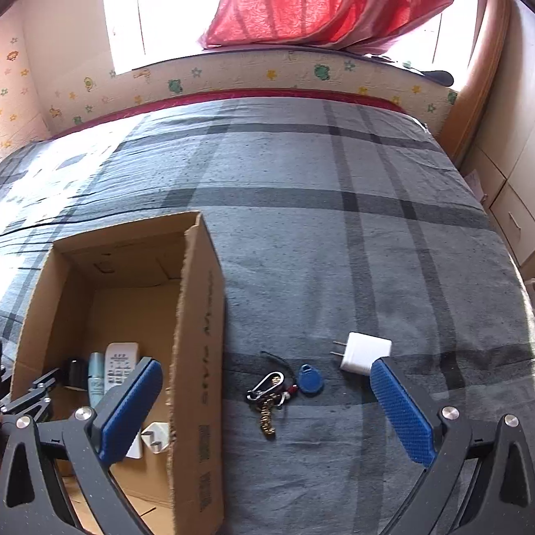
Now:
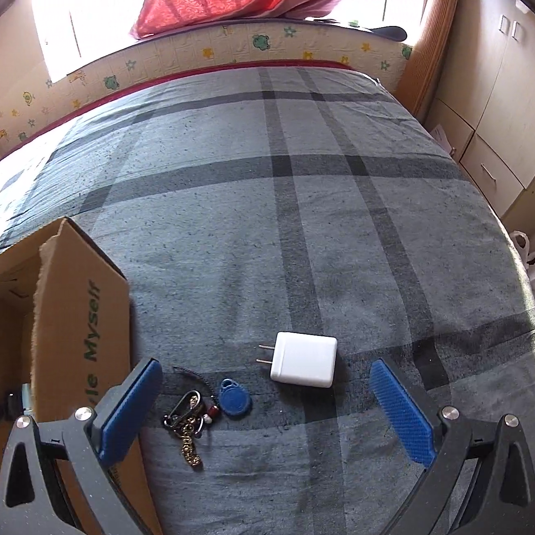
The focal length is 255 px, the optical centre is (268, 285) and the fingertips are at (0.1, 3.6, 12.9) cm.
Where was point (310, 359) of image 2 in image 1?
[372, 355]
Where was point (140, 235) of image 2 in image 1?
[230, 239]
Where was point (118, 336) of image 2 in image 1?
[219, 320]
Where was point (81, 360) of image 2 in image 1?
[202, 332]
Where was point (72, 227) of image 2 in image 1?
[202, 222]
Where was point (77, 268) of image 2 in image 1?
[205, 257]
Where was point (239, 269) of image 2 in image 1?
[318, 282]
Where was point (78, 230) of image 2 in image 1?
[205, 226]
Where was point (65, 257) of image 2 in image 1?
[200, 246]
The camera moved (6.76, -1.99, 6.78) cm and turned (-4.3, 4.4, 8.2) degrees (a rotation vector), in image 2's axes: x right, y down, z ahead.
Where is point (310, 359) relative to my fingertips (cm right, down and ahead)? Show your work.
In image 1: (372, 355)
Lens distortion: too large to triangulate
Estimated depth ≈ 19.5 cm
Right of the camera ≈ 3.4 cm
Down from the camera ≈ 5.9 cm
Offset = (right, down, depth) - fingertips = (3.4, 5.9, 19.5) - (0.1, 3.6, 12.9) = (3.3, 2.3, 6.6) cm
Is that point where the fingertips would close? no
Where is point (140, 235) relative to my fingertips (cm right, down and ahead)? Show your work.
In image 1: (230, 239)
Lens distortion: too large to triangulate
Estimated depth ≈ 28.9 cm
Right of the camera ≈ -16.2 cm
Down from the camera ≈ -6.4 cm
Offset = (right, down, depth) - fingertips = (-16.2, -6.4, 28.9) - (0.1, 3.6, 12.9) = (-16.3, -10.0, 16.0) cm
Is that point where the fingertips would close? no
